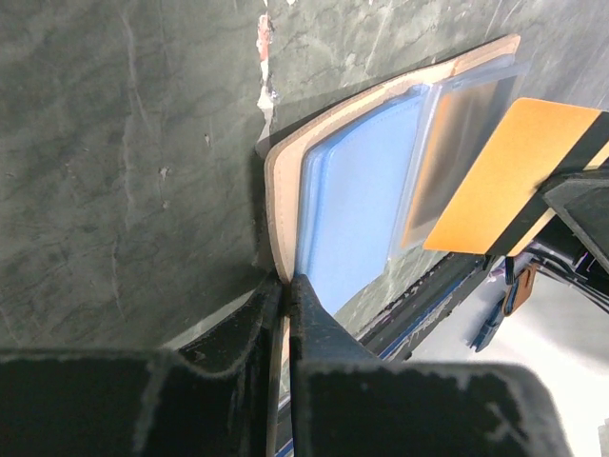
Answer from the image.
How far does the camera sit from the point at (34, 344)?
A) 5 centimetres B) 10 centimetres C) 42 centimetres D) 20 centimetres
B)
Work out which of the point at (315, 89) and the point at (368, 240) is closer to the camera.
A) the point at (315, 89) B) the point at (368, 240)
A)
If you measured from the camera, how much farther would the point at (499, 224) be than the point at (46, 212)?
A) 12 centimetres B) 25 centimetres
A)
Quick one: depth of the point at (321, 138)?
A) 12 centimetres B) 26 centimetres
A)
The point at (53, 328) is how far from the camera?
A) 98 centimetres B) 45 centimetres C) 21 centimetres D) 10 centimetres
D)
